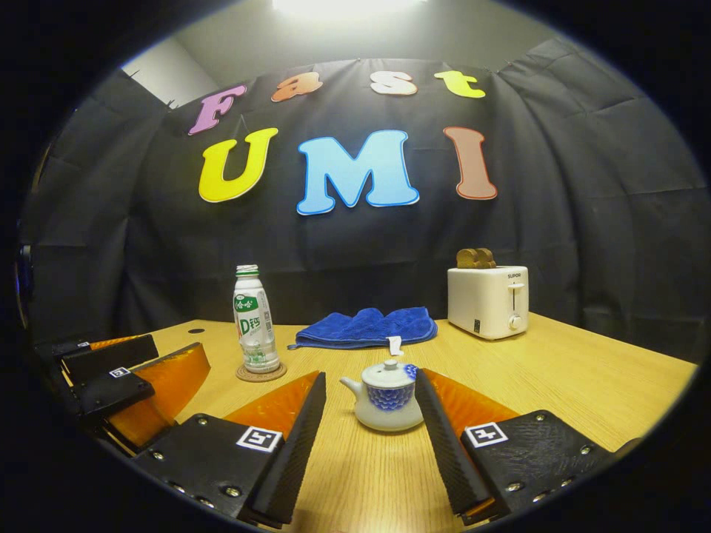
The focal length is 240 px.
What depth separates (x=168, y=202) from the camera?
2.209 ft

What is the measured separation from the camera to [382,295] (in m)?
0.647

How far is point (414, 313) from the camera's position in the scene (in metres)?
0.553

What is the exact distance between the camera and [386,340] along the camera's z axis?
0.433 meters

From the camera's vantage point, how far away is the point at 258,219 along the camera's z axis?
660 millimetres

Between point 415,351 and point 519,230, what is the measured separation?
578 mm

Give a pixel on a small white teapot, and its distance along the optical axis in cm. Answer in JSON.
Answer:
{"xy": [387, 398], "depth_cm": 17.1}

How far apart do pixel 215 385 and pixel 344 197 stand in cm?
59.7

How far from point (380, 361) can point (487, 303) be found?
0.232 meters

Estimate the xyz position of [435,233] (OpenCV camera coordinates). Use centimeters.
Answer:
(22.7, -10.8, 64.4)

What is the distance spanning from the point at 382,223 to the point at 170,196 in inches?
32.06

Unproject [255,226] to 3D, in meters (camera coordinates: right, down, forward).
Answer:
(-0.302, -0.139, 0.660)

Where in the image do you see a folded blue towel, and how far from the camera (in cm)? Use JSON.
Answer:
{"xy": [368, 327], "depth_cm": 46.9}

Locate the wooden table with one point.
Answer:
(574, 385)

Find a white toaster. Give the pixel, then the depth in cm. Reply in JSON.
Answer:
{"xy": [488, 300], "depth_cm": 39.0}

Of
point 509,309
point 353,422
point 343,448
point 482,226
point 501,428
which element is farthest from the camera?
point 482,226

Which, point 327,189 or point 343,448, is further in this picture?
point 327,189

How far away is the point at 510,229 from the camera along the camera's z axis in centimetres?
63.6

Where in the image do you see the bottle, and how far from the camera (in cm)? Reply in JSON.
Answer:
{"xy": [255, 323], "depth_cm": 32.0}

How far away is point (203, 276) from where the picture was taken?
0.662m

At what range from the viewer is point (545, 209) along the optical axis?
551 mm

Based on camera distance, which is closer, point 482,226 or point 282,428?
point 282,428
